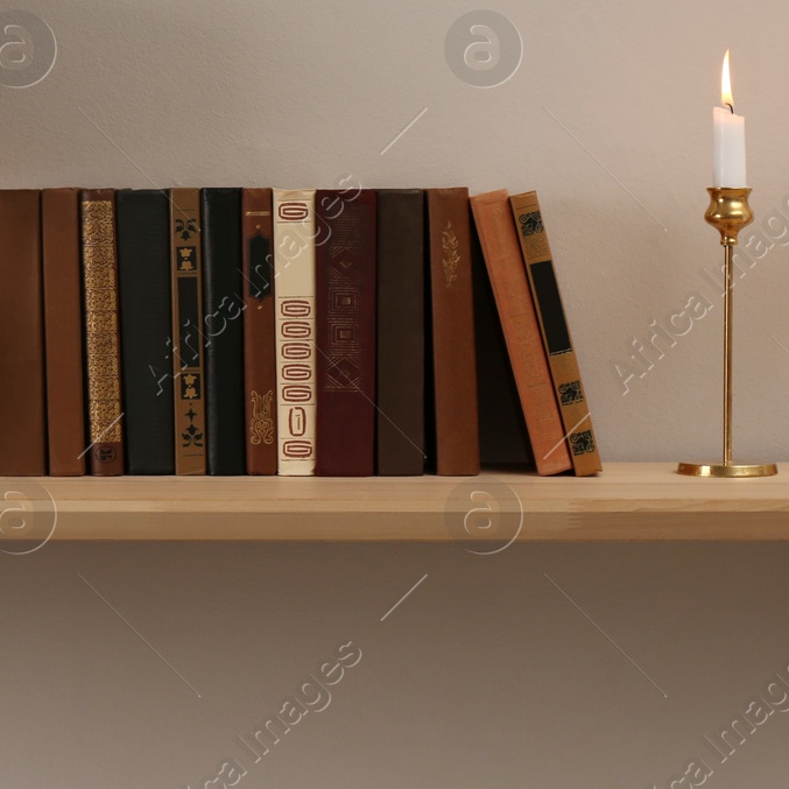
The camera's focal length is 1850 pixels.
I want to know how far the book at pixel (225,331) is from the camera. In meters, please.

1.345 m

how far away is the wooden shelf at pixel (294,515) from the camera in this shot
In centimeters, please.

126.0 cm

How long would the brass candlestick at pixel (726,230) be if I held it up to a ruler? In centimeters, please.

21.1 cm

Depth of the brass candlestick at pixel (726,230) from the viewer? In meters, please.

1.366 m

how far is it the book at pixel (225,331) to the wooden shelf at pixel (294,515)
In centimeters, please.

15.8 cm

